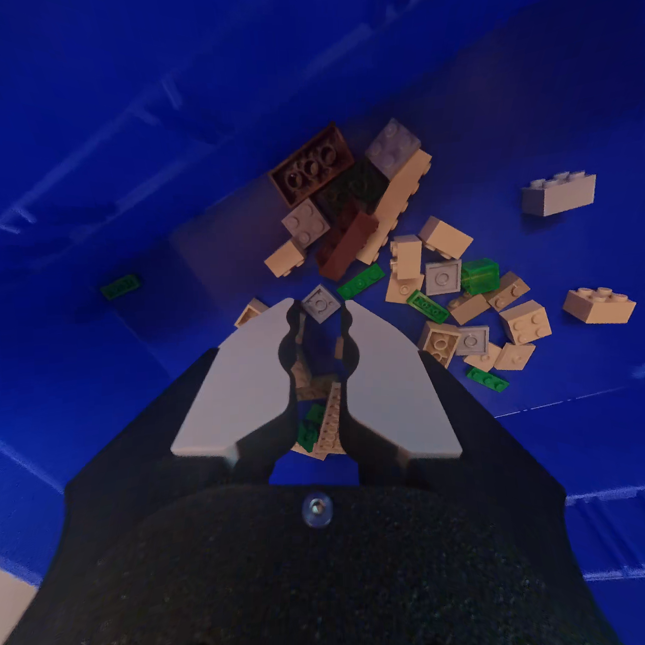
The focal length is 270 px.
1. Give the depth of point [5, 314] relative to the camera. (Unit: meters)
0.119 meters.
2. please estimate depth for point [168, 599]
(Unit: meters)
0.039 meters.
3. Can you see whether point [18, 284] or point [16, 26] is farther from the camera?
Point [18, 284].
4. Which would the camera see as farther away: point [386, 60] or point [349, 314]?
Point [349, 314].
